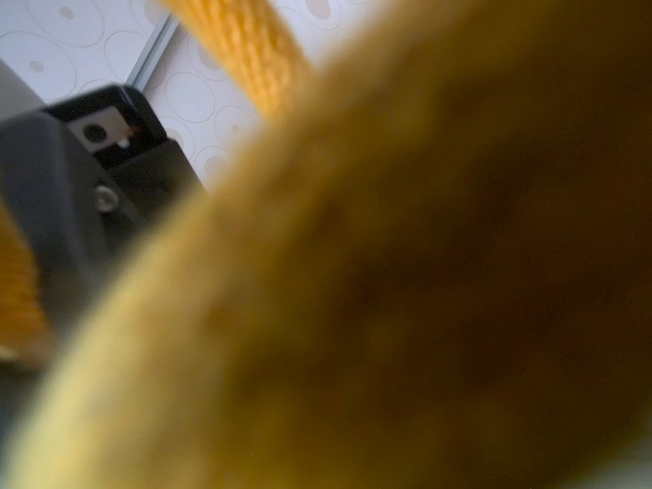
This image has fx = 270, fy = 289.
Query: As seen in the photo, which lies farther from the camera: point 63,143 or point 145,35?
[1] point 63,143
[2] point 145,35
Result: 2
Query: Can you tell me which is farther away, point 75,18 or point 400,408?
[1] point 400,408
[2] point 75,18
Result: 2
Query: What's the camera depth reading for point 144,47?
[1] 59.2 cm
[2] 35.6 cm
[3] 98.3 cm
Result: 1
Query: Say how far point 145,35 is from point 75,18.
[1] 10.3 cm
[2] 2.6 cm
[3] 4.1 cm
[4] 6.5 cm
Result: 1
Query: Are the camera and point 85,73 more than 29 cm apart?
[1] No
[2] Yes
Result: 2
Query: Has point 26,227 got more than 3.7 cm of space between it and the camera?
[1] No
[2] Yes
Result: 2
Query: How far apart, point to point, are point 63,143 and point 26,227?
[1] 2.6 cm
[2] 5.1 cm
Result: 1
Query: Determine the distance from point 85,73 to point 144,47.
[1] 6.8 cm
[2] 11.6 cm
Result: 2
